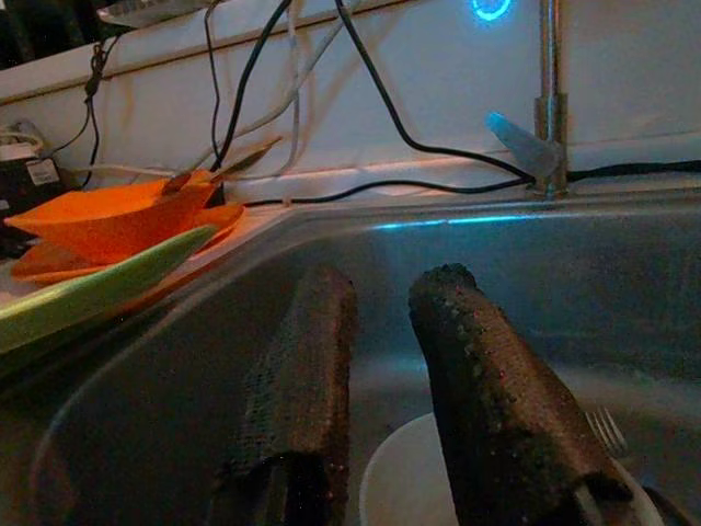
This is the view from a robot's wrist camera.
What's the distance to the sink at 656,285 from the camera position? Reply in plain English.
About 14.1 inches.
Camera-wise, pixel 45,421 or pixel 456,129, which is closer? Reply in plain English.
That's pixel 45,421.
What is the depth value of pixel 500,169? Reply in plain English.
The depth is 17.8 inches.
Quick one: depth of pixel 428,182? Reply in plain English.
That's 19.1 inches.
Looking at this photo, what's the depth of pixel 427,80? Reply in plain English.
17.9 inches.
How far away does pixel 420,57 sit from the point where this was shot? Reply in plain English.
That's 17.7 inches.
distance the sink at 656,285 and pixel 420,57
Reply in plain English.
About 12.0 inches.
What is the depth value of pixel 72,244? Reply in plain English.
It's about 14.6 inches away.
